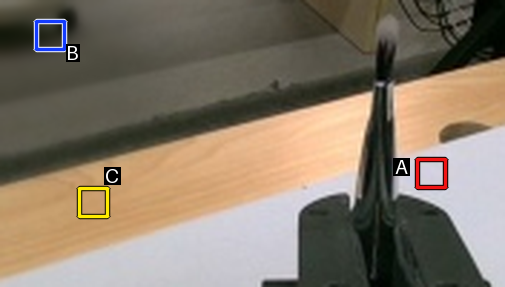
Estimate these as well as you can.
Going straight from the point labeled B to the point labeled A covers 161.1 centimetres.
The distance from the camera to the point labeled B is 180.8 centimetres.
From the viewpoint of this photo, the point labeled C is 37.9 centimetres away.
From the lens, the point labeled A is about 37.2 centimetres away.
